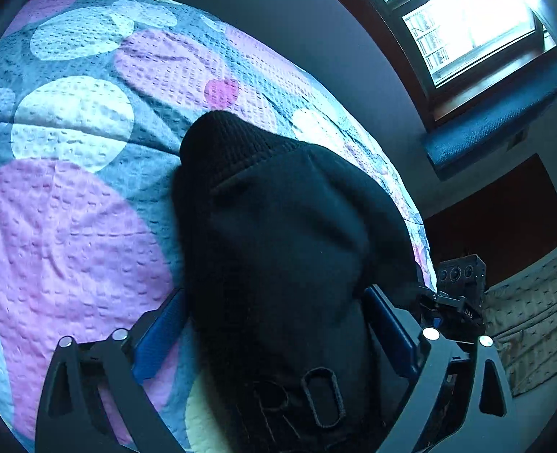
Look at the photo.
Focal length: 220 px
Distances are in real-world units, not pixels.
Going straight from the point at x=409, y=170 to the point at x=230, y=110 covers 120 cm.
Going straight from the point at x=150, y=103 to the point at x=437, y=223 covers 231 cm.
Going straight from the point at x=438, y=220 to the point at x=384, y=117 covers 158 cm.
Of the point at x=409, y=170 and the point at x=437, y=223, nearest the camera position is the point at x=409, y=170.
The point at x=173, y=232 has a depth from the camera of 11 cm.
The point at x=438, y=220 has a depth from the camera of 176 cm.
